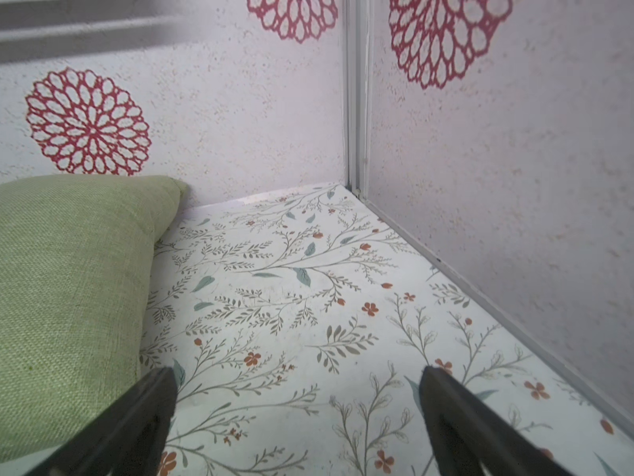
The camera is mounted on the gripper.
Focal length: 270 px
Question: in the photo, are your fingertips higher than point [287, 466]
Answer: yes

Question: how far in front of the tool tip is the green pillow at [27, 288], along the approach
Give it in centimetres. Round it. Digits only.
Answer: 9

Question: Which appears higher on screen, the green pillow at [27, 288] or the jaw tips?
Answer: the green pillow at [27, 288]

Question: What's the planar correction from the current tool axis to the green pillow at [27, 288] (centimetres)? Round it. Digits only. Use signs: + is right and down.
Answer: [-20, 3]

